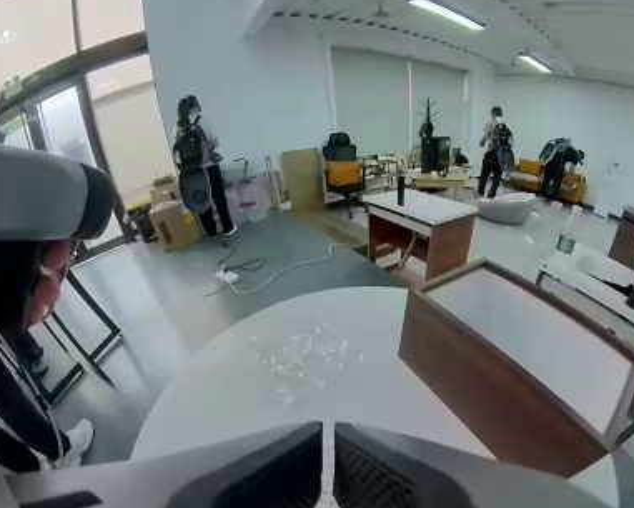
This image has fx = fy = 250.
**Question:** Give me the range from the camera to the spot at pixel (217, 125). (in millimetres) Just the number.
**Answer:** 3215

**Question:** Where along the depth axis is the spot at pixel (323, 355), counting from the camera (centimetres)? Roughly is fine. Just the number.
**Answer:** 28

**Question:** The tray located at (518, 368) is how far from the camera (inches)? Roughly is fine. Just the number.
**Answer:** 5

